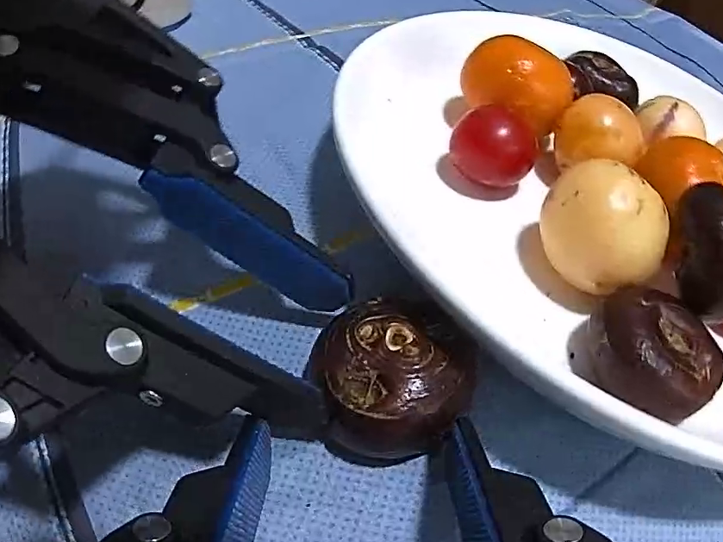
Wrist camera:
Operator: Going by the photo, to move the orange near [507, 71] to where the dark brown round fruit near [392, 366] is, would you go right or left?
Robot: Left.
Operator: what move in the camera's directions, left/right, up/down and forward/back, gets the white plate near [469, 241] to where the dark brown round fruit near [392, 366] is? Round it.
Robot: Left: 0.03m, down: 0.03m and back: 0.05m.
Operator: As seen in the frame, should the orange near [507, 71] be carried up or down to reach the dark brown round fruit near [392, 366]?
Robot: Down.
